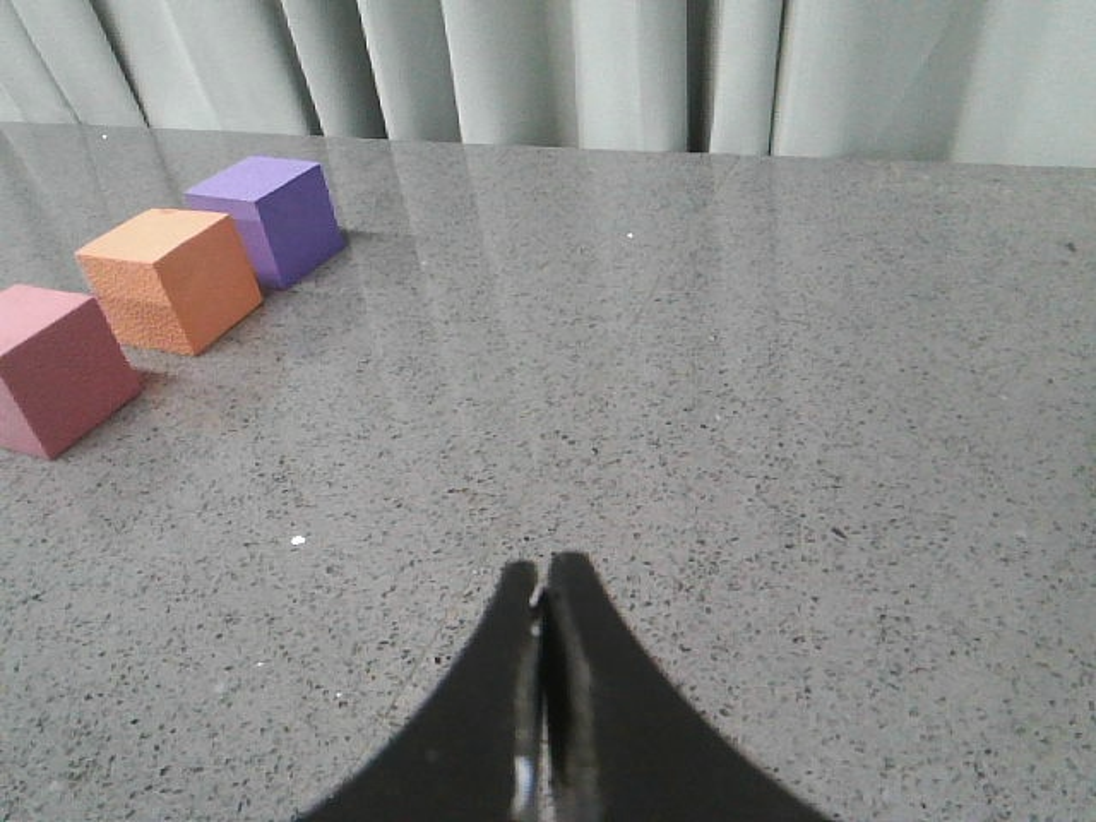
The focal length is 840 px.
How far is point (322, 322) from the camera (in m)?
0.49
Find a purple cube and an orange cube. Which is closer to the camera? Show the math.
Purple cube: at (276, 197), depth ≈ 50.6 cm
Orange cube: at (173, 281), depth ≈ 45.4 cm
Comparison: 45.4 < 50.6
Closer: orange cube
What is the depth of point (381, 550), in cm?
33.5
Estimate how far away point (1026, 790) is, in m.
0.23
